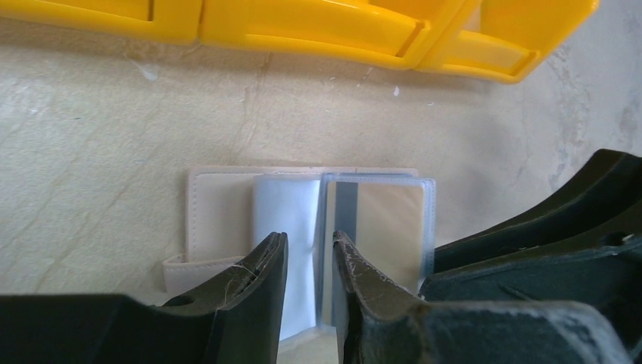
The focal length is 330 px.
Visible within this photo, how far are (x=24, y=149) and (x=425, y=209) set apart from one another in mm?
175

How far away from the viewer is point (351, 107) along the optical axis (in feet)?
0.663

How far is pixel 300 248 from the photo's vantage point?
7.28 inches

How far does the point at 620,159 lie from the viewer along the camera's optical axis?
0.517 ft

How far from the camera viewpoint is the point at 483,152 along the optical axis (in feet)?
0.940

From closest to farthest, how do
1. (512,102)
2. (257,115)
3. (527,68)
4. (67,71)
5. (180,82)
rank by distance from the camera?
(67,71)
(180,82)
(257,115)
(527,68)
(512,102)

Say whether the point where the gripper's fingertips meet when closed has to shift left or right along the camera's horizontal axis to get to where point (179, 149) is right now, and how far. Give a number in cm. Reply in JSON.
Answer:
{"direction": "left", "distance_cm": 6.0}

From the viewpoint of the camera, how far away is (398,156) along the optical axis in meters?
0.229

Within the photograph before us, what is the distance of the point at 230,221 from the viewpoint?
0.166m

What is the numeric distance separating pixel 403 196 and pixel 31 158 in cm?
16.1

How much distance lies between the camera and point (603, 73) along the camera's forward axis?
0.426 meters

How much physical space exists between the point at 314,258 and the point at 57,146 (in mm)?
131

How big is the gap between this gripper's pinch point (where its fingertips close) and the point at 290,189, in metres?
0.040

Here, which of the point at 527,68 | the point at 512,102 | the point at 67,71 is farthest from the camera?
the point at 512,102

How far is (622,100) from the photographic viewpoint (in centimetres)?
47.7

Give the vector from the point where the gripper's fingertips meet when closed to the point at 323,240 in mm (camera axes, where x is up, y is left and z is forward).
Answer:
(-7, -6, 40)

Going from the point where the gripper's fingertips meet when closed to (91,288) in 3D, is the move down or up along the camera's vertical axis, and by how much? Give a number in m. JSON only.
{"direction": "down", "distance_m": 0.018}

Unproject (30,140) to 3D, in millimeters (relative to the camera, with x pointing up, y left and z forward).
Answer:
(17, 111, 121)

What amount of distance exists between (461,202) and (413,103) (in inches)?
3.89

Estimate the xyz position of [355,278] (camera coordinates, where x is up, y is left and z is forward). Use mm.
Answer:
(-26, -8, 89)

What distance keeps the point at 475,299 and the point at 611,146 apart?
0.484m

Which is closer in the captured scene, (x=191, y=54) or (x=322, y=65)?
(x=191, y=54)

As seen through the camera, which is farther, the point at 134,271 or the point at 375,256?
the point at 375,256

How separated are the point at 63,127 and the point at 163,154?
3.7 centimetres

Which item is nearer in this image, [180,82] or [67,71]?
[67,71]

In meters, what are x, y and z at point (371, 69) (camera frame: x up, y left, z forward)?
(0.074, -0.029, 0.208)

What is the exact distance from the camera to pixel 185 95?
0.149 metres
